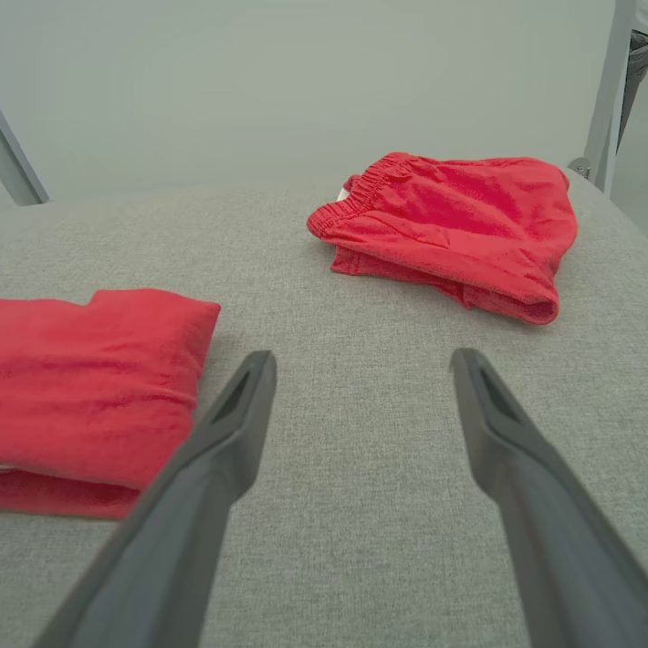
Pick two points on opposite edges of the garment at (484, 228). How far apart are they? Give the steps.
Actual size: about 14.9 cm
Opposite edges: (347, 195), (566, 249)
Apparent size = sqrt((566 - 347)^2 + (249 - 195)^2) = 226 px
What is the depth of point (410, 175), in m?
0.315
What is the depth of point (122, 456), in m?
0.182
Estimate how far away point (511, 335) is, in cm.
25.3
